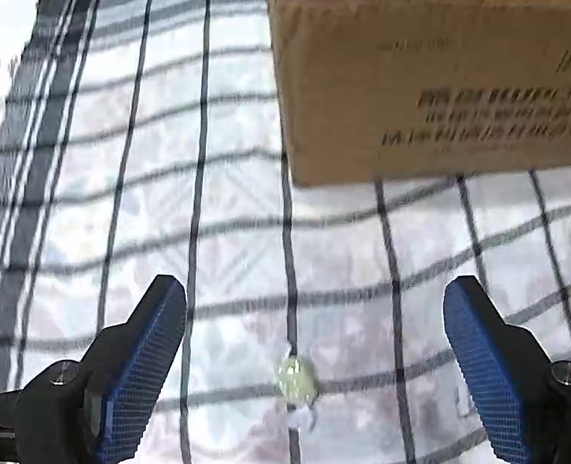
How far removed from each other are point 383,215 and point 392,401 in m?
0.115

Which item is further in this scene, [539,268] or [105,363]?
[539,268]

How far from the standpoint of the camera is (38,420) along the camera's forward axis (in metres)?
0.073

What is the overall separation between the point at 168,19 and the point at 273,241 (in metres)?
0.246

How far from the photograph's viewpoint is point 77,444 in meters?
0.071

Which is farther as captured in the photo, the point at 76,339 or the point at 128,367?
the point at 76,339

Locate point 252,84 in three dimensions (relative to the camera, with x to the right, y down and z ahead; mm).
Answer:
(-26, -113, 342)

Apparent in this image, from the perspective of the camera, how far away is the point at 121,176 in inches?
12.46

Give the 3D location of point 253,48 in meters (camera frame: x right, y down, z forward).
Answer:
(-0.028, -0.150, 0.358)

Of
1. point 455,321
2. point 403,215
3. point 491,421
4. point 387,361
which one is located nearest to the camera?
point 491,421

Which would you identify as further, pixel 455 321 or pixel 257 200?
pixel 257 200

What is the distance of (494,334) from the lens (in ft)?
0.308

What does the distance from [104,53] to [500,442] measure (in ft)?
1.357

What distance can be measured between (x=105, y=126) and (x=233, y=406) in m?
0.230

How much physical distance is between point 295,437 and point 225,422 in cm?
4.0

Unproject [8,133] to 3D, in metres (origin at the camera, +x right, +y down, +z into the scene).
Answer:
(-0.245, -0.077, 0.345)

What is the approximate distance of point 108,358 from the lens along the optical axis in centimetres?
9.1

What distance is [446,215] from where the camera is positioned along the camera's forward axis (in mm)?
283

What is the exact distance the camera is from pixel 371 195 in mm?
294

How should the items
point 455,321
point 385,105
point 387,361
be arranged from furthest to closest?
point 387,361
point 385,105
point 455,321

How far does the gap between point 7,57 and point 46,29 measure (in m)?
0.052

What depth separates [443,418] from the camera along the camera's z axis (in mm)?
234

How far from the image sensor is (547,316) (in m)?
0.250
